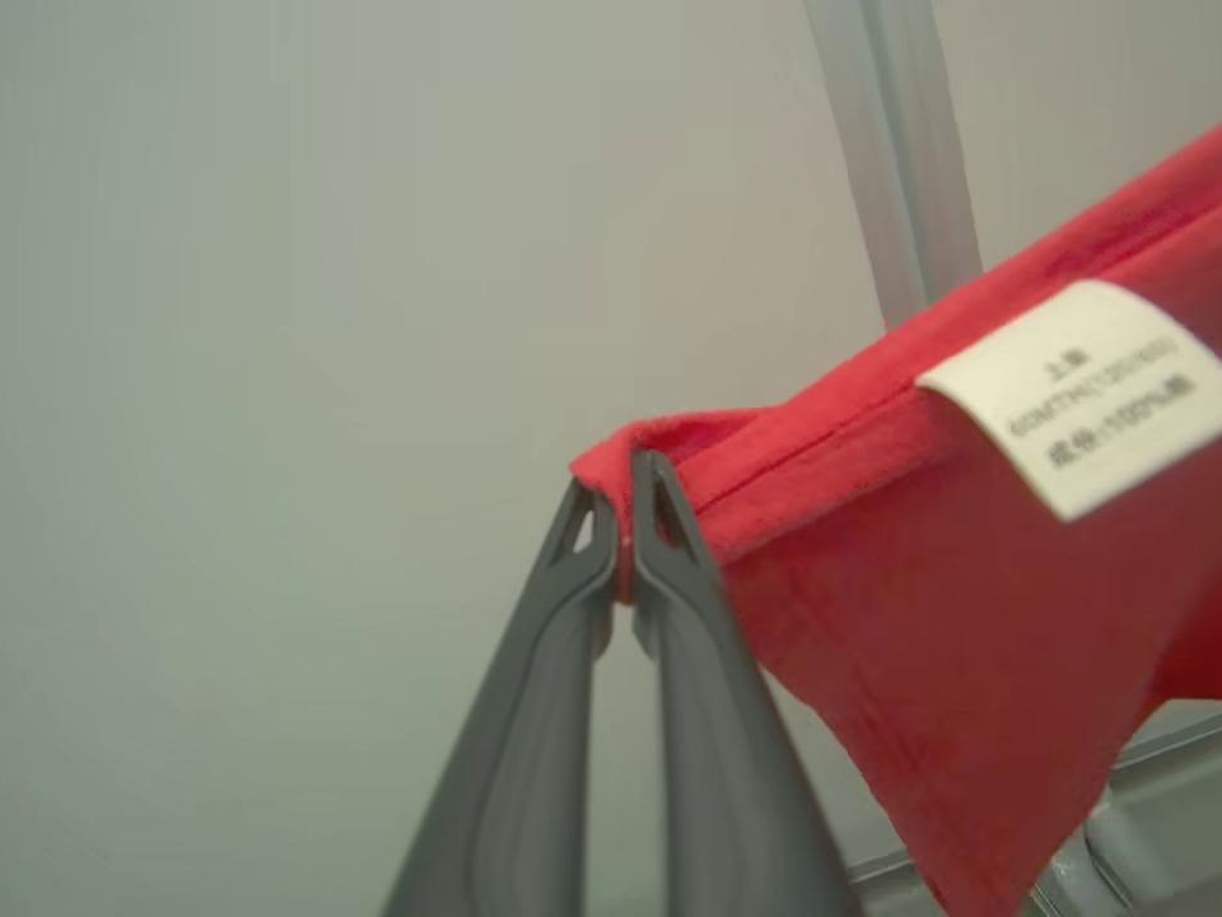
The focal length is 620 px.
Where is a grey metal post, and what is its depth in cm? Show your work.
Position in the image: (896, 167)
Endpoints: (846, 164), (959, 137)
Apparent size = sqrt((959 - 846)^2 + (164 - 137)^2) = 116 px
Physical size: about 6.8 cm
Depth = focal length * physical size / apparent size = 620 * 6.8 / 116 = 36.3 cm
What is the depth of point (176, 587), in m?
0.416
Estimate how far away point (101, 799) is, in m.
0.461
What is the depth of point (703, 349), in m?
0.380
